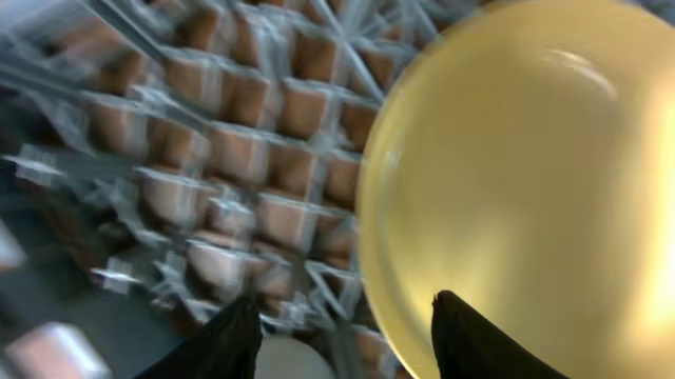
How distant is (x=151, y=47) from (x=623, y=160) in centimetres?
30.6

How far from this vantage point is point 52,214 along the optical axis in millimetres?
196

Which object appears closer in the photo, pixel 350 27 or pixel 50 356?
pixel 50 356

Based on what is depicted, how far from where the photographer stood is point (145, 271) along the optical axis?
21.1cm

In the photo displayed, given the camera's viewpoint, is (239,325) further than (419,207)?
No

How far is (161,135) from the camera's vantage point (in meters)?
0.221

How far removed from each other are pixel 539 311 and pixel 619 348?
5.1cm

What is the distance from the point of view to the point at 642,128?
0.209m

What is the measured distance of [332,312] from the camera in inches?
8.98

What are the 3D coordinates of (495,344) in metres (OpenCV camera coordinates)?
(0.028, 0.028, 0.062)

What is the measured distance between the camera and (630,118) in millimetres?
210

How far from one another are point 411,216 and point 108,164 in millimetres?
182

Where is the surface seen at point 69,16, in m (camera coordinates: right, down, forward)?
(-0.159, -0.102, 0.199)

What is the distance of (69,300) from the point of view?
0.170 meters

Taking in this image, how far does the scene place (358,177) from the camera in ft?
0.782

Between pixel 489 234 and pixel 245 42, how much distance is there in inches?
7.91

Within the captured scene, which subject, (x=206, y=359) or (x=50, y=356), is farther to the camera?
(x=50, y=356)
